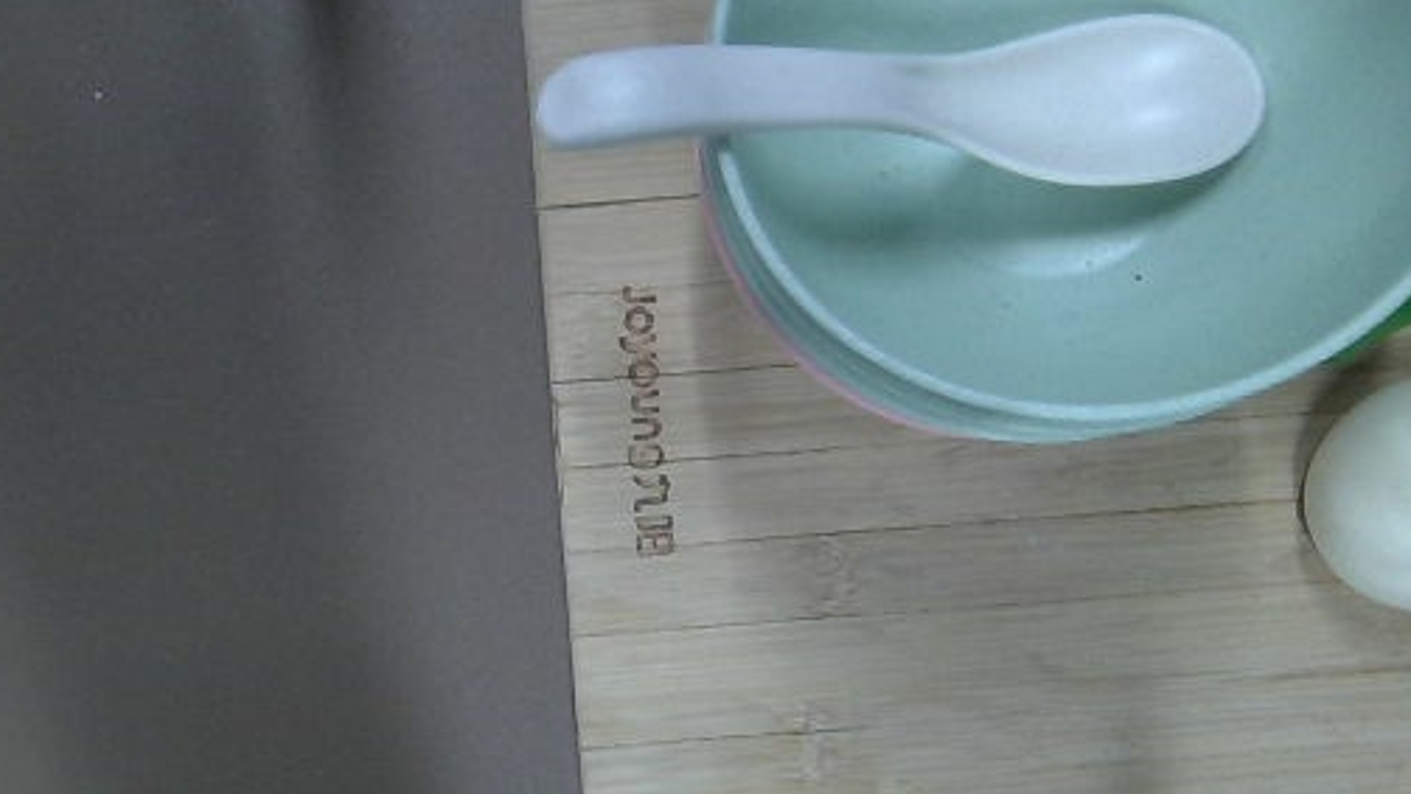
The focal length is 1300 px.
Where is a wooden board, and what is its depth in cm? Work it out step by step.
Position in the image: (873, 629)
Opposite edges: (562, 508), (1309, 454)
Size in the image = sqrt((1309 - 562)^2 + (508 - 454)^2) = 749 px
True size: about 19.7 cm
Distance = focal length * true size / size in the image = 1300 * 19.7 / 749 = 34.2 cm
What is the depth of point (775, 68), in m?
0.240
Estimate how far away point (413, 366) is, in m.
0.353
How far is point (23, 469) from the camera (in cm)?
35.6
